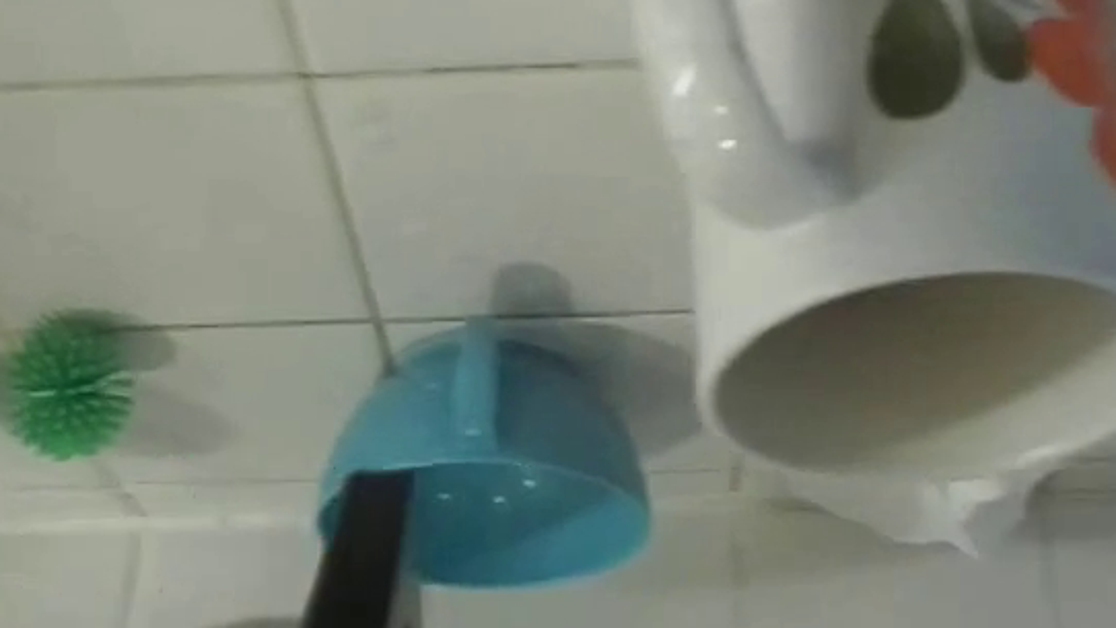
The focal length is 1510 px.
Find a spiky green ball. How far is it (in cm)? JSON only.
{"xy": [68, 384], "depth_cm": 43.2}
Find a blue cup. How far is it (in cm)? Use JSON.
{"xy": [501, 515], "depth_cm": 48.8}
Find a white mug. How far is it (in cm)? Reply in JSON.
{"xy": [933, 180], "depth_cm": 26.3}
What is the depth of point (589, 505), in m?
0.48
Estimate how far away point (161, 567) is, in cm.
56.2
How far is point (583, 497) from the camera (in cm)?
47.8
